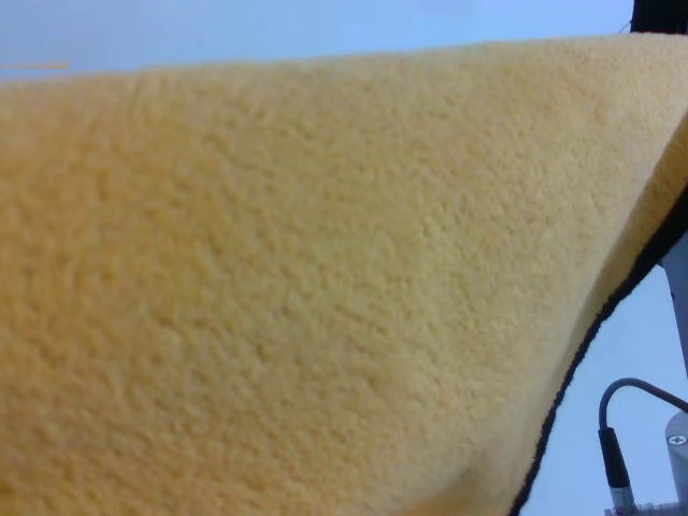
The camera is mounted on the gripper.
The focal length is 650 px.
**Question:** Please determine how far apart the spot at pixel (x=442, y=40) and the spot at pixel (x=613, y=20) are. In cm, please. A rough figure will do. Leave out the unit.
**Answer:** 36

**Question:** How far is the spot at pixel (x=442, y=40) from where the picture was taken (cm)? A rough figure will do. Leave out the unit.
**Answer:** 60

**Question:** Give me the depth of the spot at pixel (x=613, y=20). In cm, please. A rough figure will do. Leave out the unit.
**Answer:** 84

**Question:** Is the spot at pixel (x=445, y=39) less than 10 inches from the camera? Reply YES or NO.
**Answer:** NO

